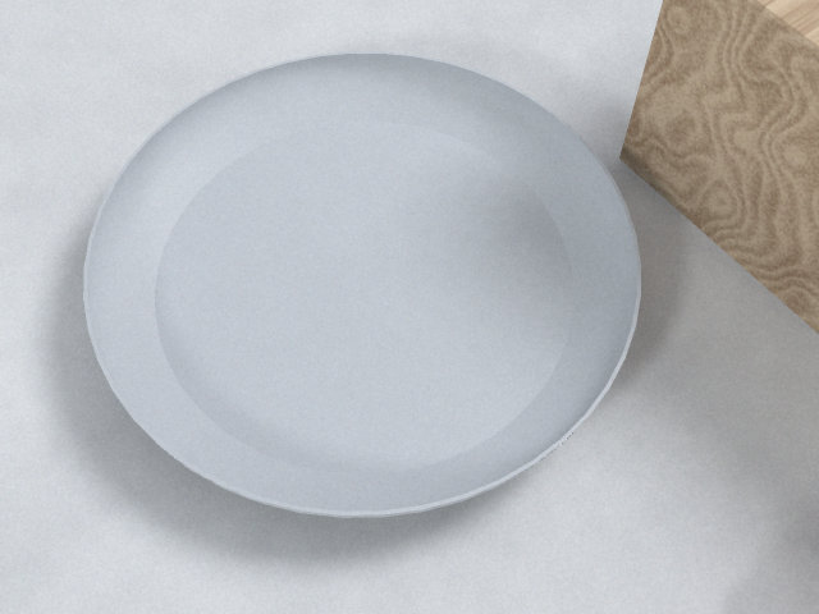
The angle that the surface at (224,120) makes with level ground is 38°.
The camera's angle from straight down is 32°.
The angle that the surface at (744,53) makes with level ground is 90°.
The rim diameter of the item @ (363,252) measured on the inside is 14.8 centimetres.
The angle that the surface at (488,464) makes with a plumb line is 59°.
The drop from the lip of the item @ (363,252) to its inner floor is 1.4 centimetres.
